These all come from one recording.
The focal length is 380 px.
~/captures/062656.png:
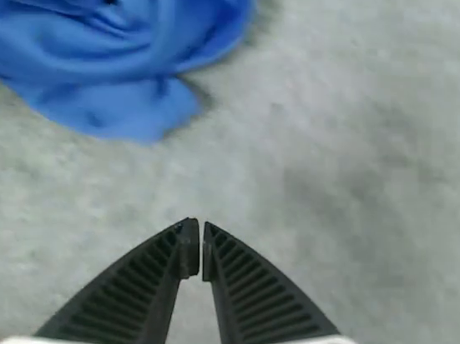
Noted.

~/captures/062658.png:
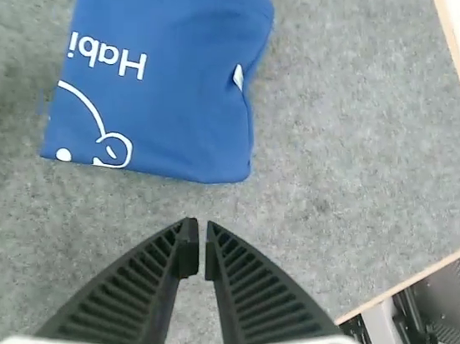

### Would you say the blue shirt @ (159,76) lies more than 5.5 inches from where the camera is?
yes

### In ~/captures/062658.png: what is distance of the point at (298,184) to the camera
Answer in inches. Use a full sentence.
The camera sees the point at (298,184) at a depth of 13.3 inches.

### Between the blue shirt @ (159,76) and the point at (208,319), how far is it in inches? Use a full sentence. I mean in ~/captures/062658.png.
As the crow flies, the point at (208,319) to the blue shirt @ (159,76) is 7.7 inches.

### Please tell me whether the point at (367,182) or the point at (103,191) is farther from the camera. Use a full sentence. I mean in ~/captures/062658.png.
Comparing the point at (367,182) with the point at (103,191), the object at greater depth is the point at (367,182).

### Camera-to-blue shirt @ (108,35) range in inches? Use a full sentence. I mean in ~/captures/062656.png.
The blue shirt @ (108,35) lies at roughly 7.5 inches from the camera.

